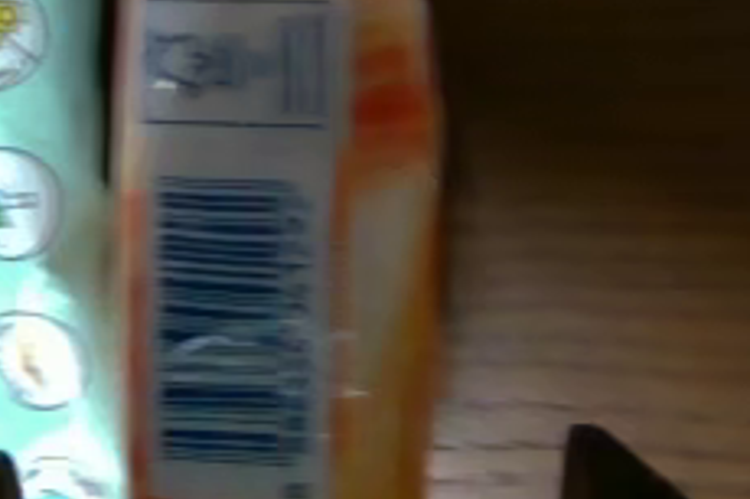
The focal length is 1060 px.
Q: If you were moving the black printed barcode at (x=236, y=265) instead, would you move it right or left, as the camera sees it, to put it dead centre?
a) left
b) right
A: b
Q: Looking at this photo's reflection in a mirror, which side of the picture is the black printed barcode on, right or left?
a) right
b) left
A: a
